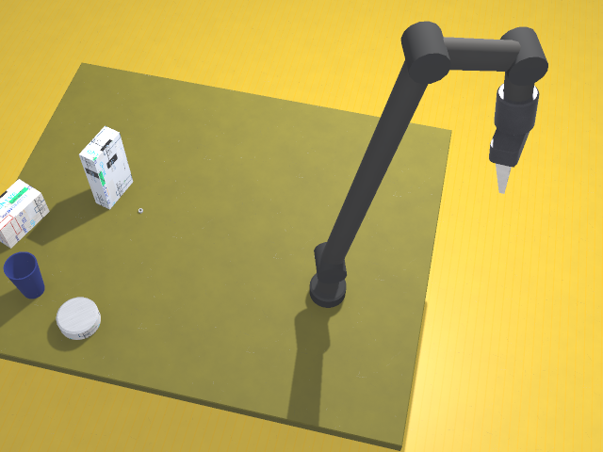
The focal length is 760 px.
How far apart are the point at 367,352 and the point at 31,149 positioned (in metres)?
1.604

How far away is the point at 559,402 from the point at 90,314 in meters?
1.344

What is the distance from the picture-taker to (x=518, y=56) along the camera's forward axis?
1.104 metres

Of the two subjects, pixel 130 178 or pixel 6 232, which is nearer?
pixel 6 232

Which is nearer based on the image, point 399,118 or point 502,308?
point 399,118

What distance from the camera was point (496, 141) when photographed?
4.003ft

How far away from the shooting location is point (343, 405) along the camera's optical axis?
1.490m

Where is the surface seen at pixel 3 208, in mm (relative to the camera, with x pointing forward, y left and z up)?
(1647, 648, 38)

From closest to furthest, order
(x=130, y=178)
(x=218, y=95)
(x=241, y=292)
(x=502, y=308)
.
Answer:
(x=241, y=292)
(x=130, y=178)
(x=218, y=95)
(x=502, y=308)

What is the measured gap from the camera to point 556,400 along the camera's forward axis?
215.1cm

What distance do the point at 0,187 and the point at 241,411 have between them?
1455mm

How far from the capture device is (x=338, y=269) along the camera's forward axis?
1489mm

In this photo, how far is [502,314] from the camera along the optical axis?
2299 millimetres

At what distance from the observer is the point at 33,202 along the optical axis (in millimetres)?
1667

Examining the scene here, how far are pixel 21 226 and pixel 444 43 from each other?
1.053m

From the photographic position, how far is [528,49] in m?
1.104

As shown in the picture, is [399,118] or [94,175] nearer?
[399,118]

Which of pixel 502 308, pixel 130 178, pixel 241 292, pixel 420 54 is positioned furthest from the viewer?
pixel 502 308

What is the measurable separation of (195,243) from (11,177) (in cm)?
115.5

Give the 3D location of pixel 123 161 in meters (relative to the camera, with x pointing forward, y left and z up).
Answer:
(1.707, 0.400, 0.145)

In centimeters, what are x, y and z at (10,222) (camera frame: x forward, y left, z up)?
(163.3, 62.6, 0.7)

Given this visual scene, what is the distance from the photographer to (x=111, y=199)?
1.727 metres

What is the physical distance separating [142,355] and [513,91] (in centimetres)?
88.5
